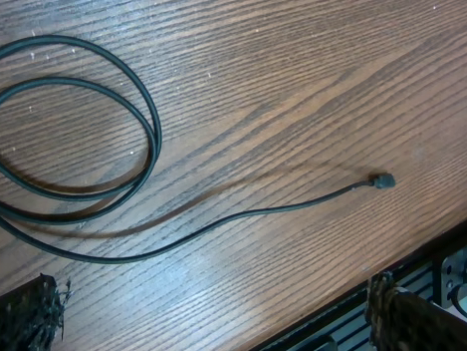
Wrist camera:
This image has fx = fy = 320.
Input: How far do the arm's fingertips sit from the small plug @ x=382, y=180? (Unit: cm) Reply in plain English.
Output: 23.2 cm.
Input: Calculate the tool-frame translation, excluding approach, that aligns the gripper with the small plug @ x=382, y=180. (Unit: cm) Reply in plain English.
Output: Shift 14.1 cm right and 5.0 cm down.
